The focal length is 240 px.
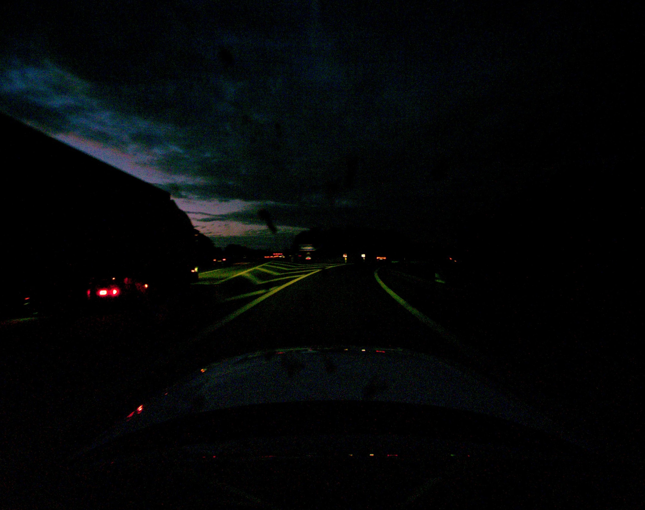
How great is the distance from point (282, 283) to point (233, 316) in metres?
5.93

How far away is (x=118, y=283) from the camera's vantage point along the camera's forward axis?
7035mm

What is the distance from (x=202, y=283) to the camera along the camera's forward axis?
13152mm

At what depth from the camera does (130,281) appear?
24.6 feet

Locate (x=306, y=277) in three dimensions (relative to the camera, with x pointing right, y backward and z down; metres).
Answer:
(-1.24, -14.65, 1.45)

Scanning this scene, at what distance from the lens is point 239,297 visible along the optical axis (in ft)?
27.4

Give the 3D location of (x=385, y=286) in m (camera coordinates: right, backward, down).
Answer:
(2.77, -11.43, 1.56)

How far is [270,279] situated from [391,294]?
7400 millimetres

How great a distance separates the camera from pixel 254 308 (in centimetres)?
671

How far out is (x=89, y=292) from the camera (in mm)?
5798

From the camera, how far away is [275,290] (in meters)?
9.69

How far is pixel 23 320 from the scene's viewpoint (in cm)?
511

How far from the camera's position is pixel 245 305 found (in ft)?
23.0

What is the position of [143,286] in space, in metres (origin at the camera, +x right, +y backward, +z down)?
(-6.13, -8.06, 1.10)
